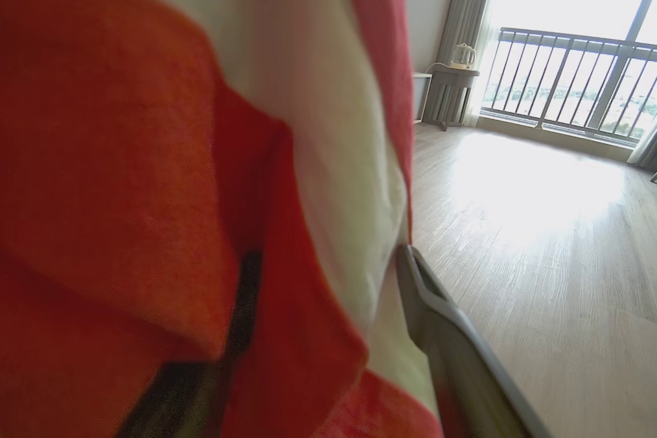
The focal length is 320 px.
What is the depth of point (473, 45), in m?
2.991
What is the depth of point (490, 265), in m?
1.120
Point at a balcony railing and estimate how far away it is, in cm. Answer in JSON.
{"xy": [573, 82], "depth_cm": 301.0}
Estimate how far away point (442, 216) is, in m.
1.433
